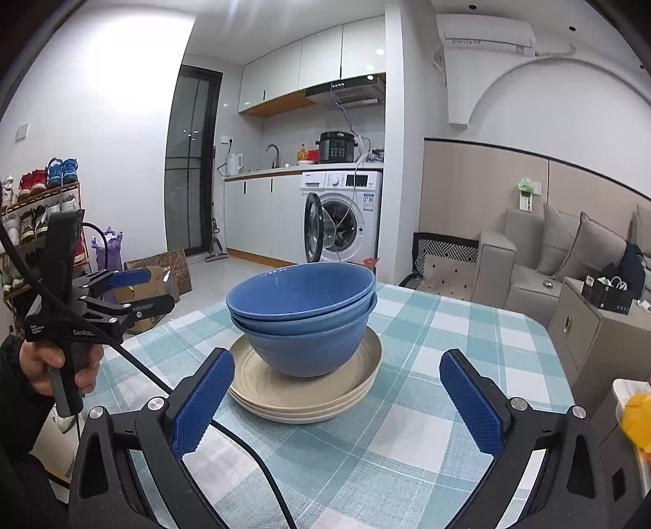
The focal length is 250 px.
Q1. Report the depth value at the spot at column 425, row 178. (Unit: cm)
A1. Estimated at 180.3 centimetres.

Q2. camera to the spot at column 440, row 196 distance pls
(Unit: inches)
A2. Looks like 70.0 inches.

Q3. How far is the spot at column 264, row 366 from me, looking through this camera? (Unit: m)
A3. Approximately 0.301 metres.

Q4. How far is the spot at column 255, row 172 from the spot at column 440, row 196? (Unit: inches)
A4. I get 65.7 inches.

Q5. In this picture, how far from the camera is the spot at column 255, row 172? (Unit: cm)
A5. About 211.2 centimetres from the camera.

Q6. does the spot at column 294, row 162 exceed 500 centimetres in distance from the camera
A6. Nope.

